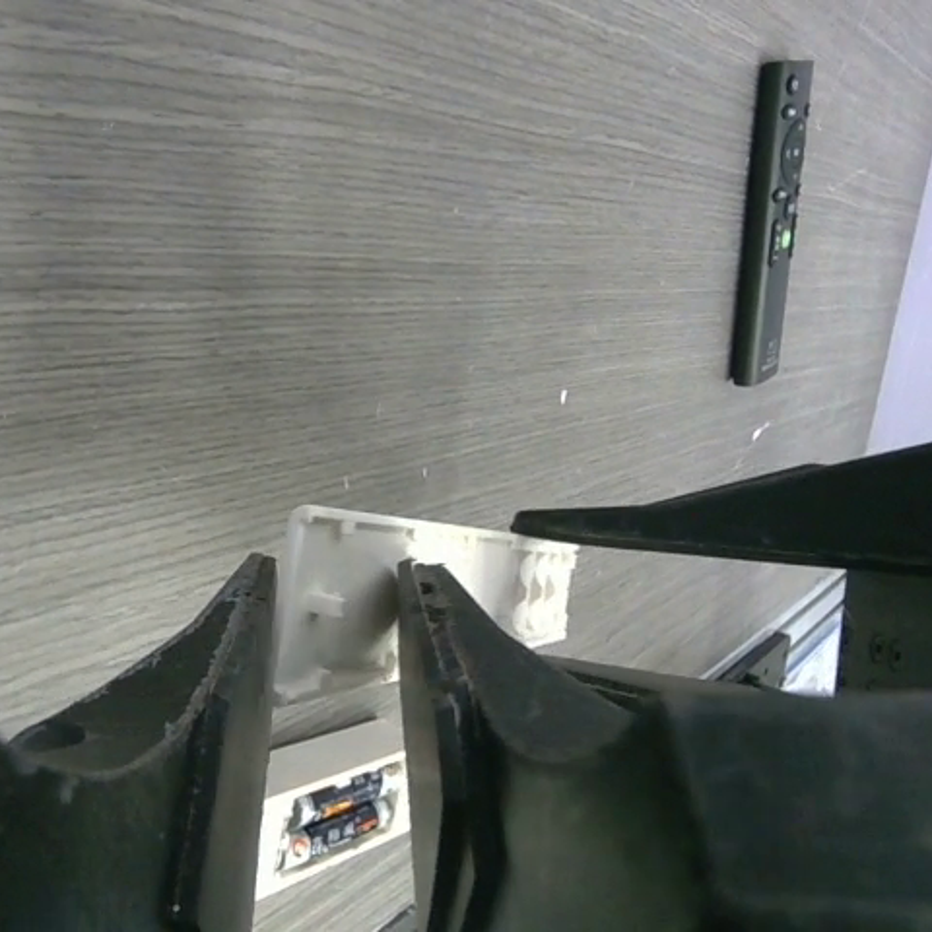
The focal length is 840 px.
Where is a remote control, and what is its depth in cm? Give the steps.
Position in the image: (785, 76)
Edge pixels: (752, 384), (787, 60)
Size in the image = √((787 - 752)² + (384 - 60)²) = 326 px
Physical size ≈ 15.0 cm
Depth = focal length × physical size / size in the image = 840 × 15.0 / 326 = 38.7 cm
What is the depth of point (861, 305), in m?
0.591
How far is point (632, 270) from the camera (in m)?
0.332
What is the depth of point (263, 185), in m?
0.194
